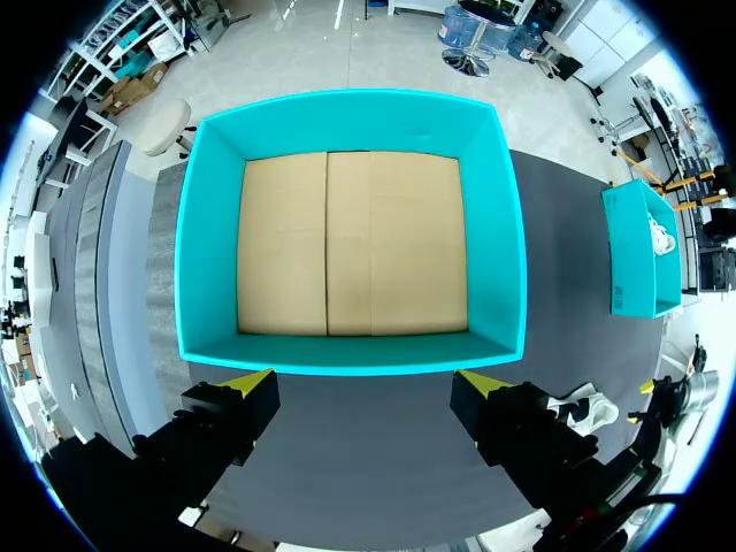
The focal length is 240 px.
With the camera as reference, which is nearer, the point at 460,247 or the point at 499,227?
the point at 499,227

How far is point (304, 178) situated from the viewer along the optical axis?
1.118 ft

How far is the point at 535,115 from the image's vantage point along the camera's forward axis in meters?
1.01

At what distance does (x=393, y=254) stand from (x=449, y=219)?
0.338 ft

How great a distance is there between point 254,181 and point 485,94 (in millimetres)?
1481

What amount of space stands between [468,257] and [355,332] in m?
0.20

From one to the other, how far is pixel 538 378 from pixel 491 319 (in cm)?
23.1

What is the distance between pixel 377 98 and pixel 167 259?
0.45 m

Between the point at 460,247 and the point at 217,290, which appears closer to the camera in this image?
the point at 217,290

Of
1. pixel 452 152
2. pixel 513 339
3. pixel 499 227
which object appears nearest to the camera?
pixel 513 339

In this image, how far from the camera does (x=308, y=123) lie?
263 mm

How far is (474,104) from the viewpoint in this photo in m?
0.21

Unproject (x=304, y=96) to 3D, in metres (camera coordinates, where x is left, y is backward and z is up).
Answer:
(0.070, -0.208, 0.209)

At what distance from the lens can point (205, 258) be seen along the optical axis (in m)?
0.26

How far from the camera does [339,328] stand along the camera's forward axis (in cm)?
34.0

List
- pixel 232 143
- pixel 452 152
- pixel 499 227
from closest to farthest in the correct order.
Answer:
pixel 499 227 → pixel 232 143 → pixel 452 152

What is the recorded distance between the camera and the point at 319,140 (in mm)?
307

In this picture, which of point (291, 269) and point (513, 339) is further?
point (291, 269)

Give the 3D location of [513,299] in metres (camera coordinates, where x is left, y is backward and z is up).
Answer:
(-0.155, -0.223, -0.019)

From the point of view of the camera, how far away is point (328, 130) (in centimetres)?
28.3

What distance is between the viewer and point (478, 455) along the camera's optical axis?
0.35 m

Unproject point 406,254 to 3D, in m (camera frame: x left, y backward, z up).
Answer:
(-0.058, -0.344, 0.039)

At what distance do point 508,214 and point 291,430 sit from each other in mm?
448
